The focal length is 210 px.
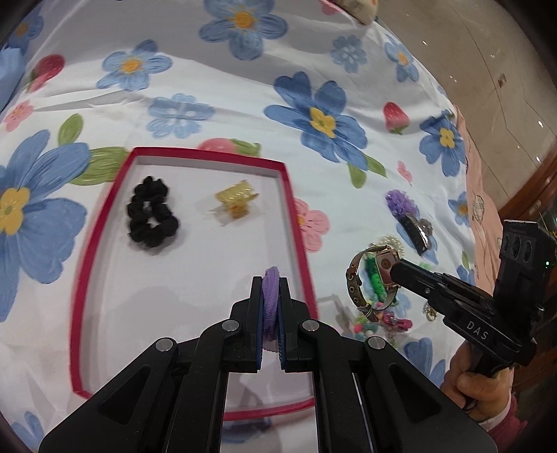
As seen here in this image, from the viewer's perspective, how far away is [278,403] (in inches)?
5.65

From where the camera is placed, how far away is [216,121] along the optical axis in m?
0.315

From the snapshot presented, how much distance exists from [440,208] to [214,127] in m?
0.702

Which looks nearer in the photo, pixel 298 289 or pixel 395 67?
pixel 298 289

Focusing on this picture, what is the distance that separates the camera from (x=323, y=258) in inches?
10.13

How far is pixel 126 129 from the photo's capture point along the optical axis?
0.249 meters

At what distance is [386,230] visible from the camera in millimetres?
342

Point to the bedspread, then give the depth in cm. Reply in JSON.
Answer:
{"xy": [243, 114], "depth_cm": 33.8}

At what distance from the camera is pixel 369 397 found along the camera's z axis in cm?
4.9

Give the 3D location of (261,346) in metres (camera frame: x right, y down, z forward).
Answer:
(-0.002, 0.044, 0.072)

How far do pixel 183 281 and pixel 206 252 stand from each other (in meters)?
0.039

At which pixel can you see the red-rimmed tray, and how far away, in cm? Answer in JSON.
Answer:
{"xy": [232, 255], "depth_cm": 21.8}

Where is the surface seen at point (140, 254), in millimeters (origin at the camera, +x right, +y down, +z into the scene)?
(-125, 25, 183)

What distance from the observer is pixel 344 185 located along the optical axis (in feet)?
1.150

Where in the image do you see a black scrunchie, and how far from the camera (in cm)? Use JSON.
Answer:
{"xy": [151, 216], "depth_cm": 20.0}

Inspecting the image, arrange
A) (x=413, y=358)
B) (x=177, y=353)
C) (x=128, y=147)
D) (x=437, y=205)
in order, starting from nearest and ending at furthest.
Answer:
(x=177, y=353) → (x=413, y=358) → (x=128, y=147) → (x=437, y=205)

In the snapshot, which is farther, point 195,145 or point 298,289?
point 195,145

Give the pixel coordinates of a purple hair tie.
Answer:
[269,300]

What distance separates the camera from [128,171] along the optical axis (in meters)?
0.222

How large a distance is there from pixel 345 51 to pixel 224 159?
1.414 ft

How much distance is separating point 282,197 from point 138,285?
0.202 metres
